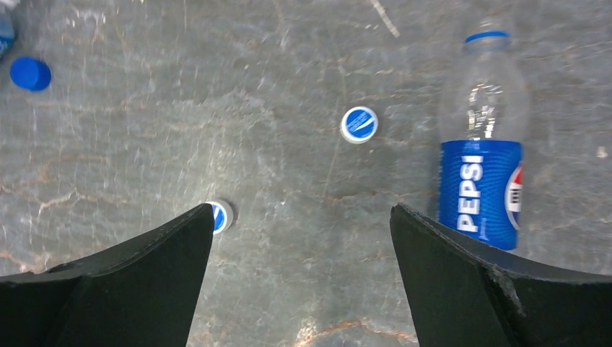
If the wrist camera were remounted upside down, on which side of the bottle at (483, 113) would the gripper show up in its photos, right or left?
Right.
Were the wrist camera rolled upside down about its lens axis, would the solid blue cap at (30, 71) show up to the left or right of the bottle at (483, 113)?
Right.
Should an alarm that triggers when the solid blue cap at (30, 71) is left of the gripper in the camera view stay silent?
No.
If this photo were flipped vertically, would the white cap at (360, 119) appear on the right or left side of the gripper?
Right.
